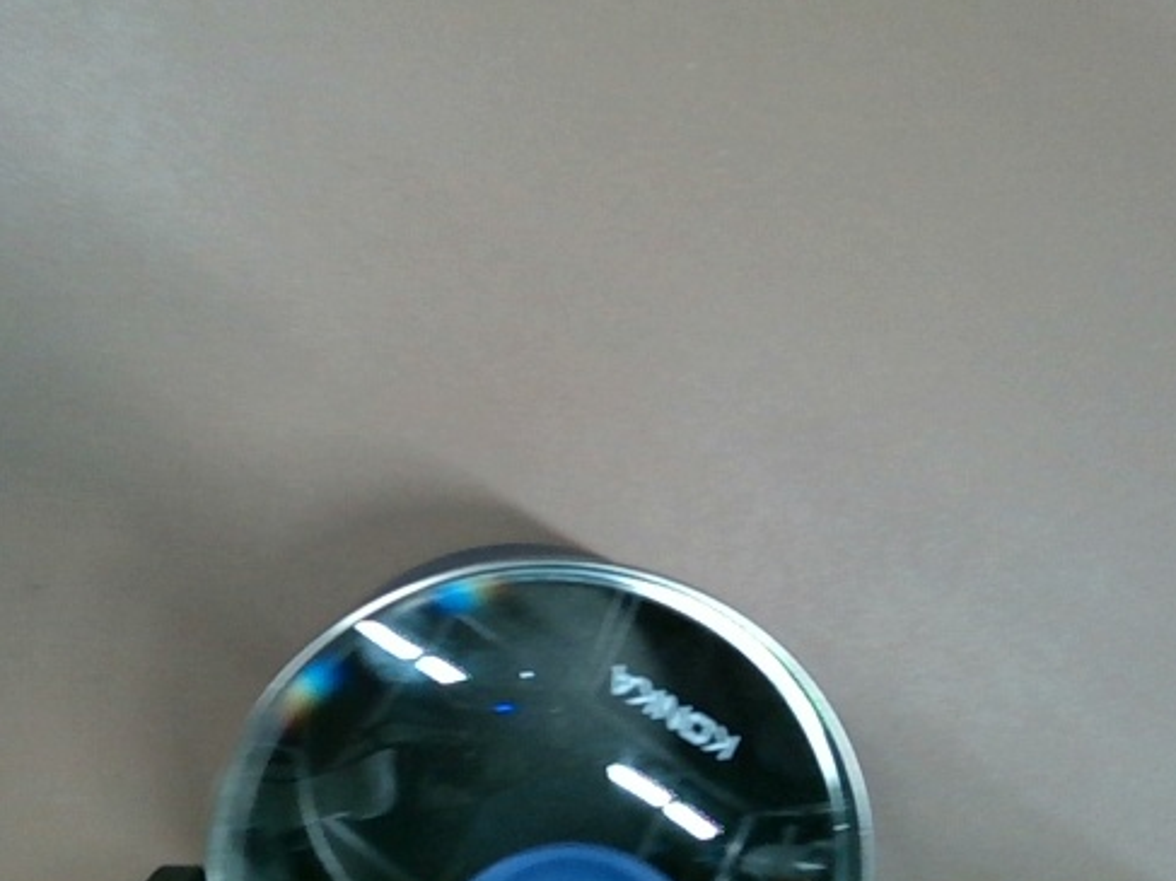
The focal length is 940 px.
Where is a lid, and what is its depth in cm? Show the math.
Location: (517, 703)
Endpoints: (211, 846), (868, 846)
Size in the image = 868 - 211 = 657 px
Actual size ≈ 16.6 cm
Distance from the camera = focal length · actual size / size in the image = 940 · 16.6 / 657 = 23.8 cm
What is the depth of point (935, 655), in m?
0.332
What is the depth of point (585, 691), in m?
0.233
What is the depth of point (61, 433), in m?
0.295
